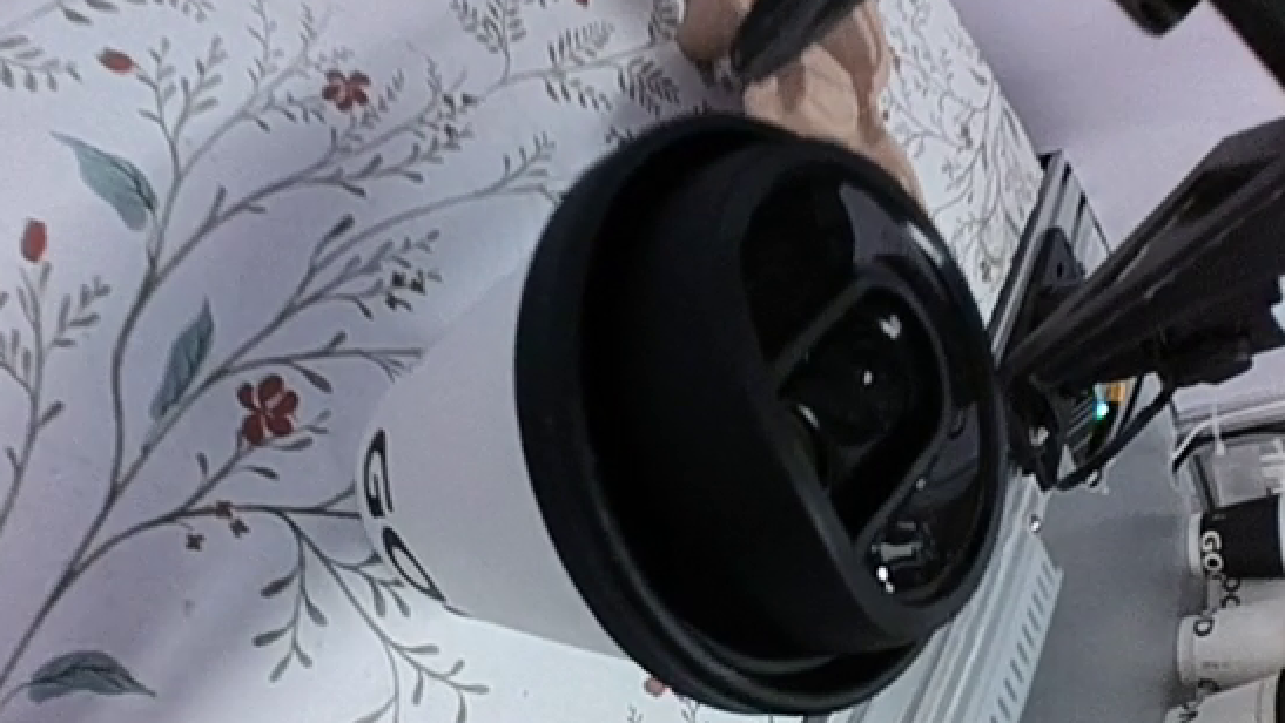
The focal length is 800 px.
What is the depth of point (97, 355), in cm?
13.7
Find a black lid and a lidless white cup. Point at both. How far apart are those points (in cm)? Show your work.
Black lid: pixel (757, 404), depth: about 8.1 cm
Lidless white cup: pixel (1227, 646), depth: about 53.1 cm
Difference in the image plane: about 48.1 cm
Depth difference = 53.1 - 8.1 = 45.0 cm
Straight-line distance = sqrt(difference in the image plane^2 + depth difference^2) = sqrt(48.1^2 + 45.0^2) = 65.9 cm
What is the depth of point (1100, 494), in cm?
47.9
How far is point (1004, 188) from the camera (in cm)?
47.0
